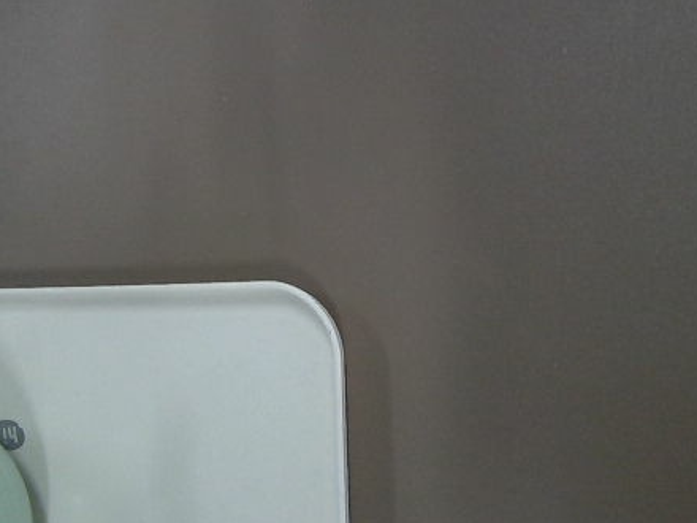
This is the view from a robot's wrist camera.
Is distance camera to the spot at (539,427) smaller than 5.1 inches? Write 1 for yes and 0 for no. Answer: 0
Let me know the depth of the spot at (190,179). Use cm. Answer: 35 centimeters
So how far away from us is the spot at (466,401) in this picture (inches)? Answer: 12 inches
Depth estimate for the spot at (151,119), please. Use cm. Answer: 36 centimeters
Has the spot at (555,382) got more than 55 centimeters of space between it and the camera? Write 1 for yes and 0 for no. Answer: 0
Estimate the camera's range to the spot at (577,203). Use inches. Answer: 11 inches
